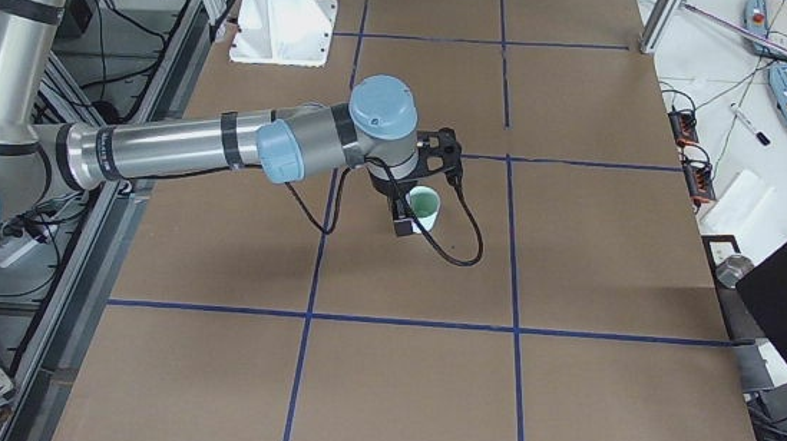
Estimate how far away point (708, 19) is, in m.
1.679
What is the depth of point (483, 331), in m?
1.005
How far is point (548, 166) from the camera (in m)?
1.228
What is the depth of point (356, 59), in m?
1.428
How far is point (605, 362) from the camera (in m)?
0.974
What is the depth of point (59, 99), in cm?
173.0
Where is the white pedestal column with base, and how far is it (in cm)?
(283, 22), 138.3 cm
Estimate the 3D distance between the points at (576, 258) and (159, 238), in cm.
87.4
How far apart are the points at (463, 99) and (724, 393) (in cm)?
82.0
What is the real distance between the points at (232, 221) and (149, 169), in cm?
43.4
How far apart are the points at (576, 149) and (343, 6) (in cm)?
79.1
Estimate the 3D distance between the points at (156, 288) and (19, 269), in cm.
118.8
